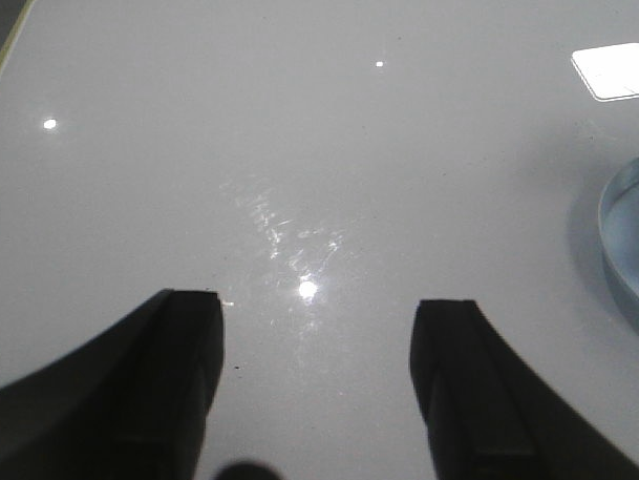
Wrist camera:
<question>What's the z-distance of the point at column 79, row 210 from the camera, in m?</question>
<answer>Approximately 0.465 metres</answer>
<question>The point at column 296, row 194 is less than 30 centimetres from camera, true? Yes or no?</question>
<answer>No</answer>
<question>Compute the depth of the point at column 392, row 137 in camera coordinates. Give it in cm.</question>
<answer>Approximately 47.6 centimetres</answer>
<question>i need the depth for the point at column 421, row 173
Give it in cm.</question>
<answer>Approximately 44.6 centimetres</answer>
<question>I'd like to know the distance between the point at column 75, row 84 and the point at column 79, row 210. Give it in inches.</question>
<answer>Approximately 7.7 inches</answer>
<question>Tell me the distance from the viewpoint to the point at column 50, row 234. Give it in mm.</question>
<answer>Approximately 451 millimetres</answer>
